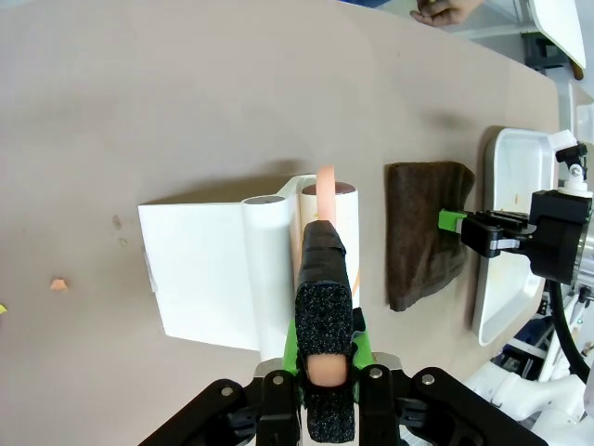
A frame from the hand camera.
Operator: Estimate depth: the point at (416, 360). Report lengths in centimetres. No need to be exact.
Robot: It's roughly 43 cm from the lens.
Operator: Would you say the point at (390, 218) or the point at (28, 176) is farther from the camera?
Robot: It's the point at (390, 218).
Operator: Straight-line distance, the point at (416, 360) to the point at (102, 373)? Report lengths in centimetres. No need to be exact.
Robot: About 40 cm.
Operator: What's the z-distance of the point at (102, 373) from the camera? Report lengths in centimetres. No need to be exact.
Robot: It's about 22 cm away.
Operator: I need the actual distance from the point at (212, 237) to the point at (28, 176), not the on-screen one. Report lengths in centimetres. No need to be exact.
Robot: roughly 14 cm
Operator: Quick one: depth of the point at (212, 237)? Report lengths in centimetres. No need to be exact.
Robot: It's roughly 20 cm from the lens.
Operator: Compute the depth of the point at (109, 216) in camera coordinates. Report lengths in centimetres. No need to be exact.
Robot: 21 cm from the camera.
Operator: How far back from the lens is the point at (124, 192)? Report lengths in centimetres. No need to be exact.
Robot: The depth is 21 cm.
